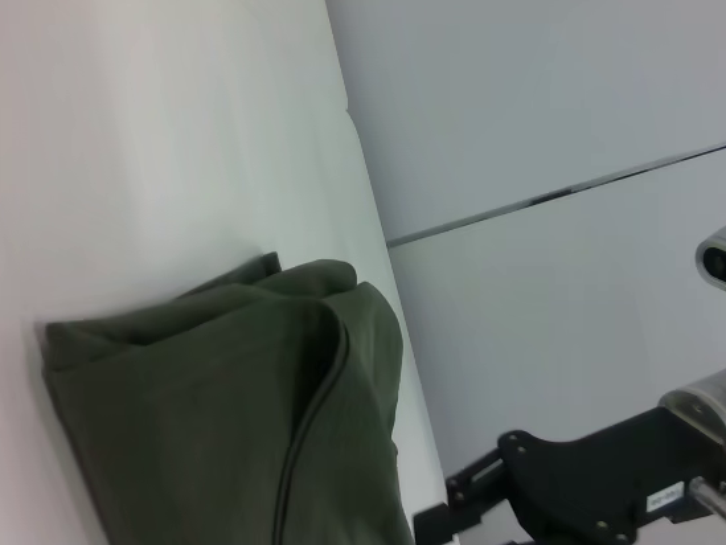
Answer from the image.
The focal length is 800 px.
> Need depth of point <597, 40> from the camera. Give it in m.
Point <597, 40> sits about 0.834 m away.
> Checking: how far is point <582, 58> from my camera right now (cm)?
The depth is 83.7 cm.
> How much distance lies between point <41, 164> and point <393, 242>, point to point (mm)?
Close to 591 mm.
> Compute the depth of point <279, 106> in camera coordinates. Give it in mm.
Somewhere near 626 mm.
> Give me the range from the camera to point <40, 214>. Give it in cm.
It's about 29.5 cm away.
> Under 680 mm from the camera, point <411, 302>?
nope
